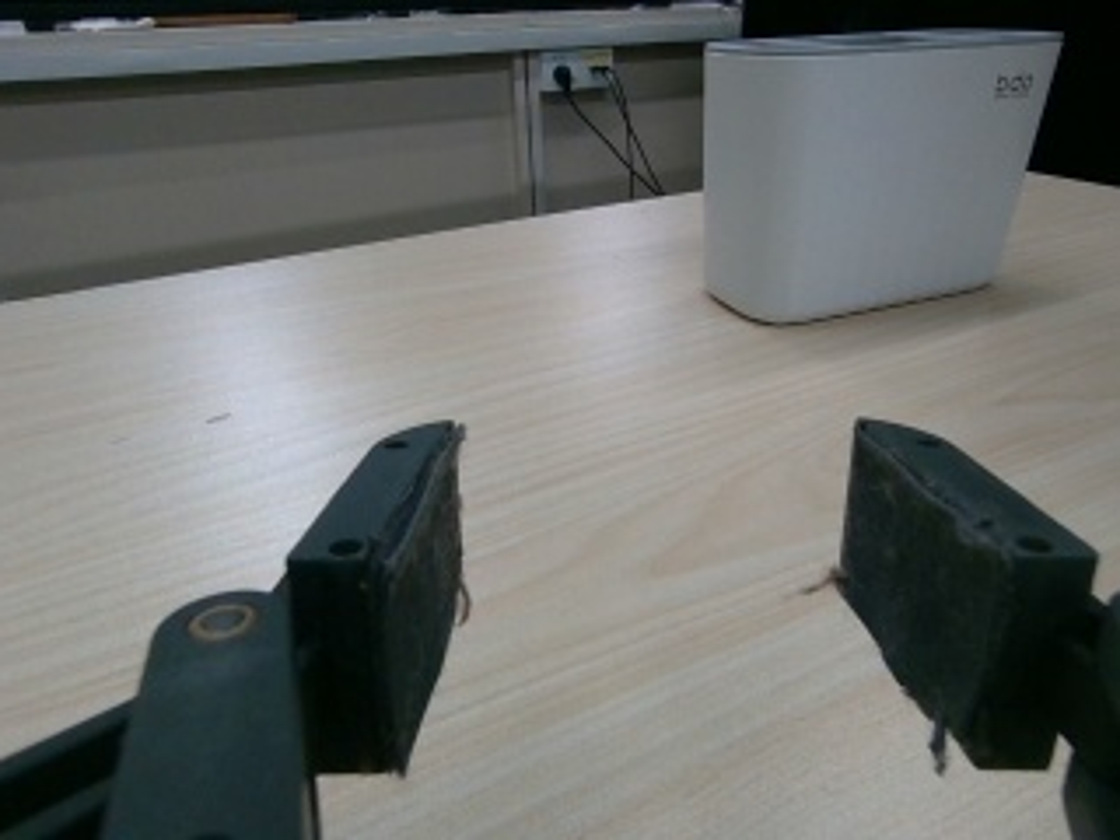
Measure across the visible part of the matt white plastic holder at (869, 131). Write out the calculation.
Actual size ~ 14.6 cm
Edge pixels: (705, 176), (1023, 176)
Apparent size = 1023 - 705 = 318 px
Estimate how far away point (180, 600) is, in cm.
19.3
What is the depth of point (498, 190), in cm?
169.8
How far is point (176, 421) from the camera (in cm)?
27.5
